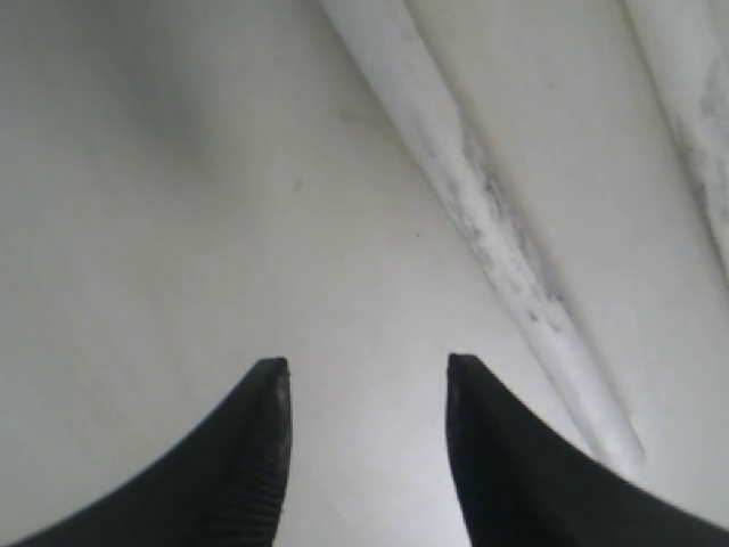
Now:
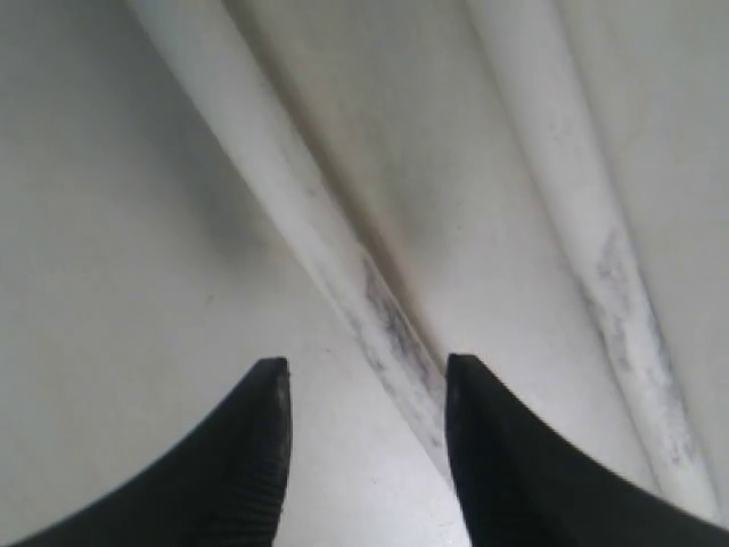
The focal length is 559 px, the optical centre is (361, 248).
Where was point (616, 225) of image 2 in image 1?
[717, 54]
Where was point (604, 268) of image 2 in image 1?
[707, 103]
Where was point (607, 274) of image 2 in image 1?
[709, 112]
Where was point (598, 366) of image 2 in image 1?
[696, 227]
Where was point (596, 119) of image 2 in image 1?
out of view
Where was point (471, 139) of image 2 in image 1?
out of view
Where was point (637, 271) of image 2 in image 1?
out of view
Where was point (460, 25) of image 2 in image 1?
out of view
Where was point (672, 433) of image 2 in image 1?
out of view
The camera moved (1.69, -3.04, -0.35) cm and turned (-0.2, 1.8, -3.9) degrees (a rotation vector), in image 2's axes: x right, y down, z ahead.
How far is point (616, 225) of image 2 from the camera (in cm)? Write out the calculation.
In image 1: (717, 54)
Lens distortion: small
With the camera's turn undone = (717, 54) rotated by (0.2, -1.8, 3.9) degrees = (705, 79)
Disparity in y = 79 − 225 = -146 px
Pixels from centre = 79 − 248 = -169 px
Depth = (focal length × move down − pixels from centre × move ahead) ÷ disparity = (559 × (-3.04) − (-169) × (-0.35)) ÷ (-146) = (-1699.36 − 59.15) ÷ (-146) = -1758.51 ÷ (-146) = 12.0 cm
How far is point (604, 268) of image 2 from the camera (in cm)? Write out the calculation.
In image 1: (707, 103)
Lens distortion: small
With the camera's turn undone = (707, 103) rotated by (0.2, -1.8, 3.9) degrees = (692, 127)
Disparity in y = 127 − 268 = -141 px
Pixels from centre = 127 − 248 = -121 px
Depth = (focal length × move down − pixels from centre × move ahead) ÷ disparity = (559 × (-3.04) − (-121) × (-0.35)) ÷ (-141) = (-1699.36 − 42.35) ÷ (-141) = -1741.71 ÷ (-141) = 12.4 cm
